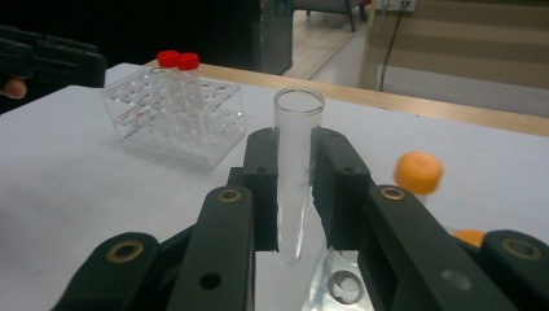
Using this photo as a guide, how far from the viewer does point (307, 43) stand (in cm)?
289.6

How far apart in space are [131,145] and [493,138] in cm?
47.8

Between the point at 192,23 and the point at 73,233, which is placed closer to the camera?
the point at 73,233

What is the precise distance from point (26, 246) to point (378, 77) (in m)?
1.592

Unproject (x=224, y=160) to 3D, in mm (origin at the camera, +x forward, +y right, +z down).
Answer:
(348, -61, 6)

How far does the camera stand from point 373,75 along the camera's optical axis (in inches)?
60.86

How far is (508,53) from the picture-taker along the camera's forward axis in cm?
123.2

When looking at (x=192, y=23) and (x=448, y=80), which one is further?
(x=448, y=80)

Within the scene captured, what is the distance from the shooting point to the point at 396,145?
0.359 metres

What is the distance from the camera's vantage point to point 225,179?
0.319 m

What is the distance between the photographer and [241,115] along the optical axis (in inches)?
14.42

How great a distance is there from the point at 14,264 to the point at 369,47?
156.7cm

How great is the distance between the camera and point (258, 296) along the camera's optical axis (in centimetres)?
21.5

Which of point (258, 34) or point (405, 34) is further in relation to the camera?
point (258, 34)

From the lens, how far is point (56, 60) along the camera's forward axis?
18.8 cm

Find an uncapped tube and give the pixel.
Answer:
[297, 161]

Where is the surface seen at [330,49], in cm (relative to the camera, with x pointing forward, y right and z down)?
(274.6, 55.4, -103.0)

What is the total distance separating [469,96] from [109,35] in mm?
2154
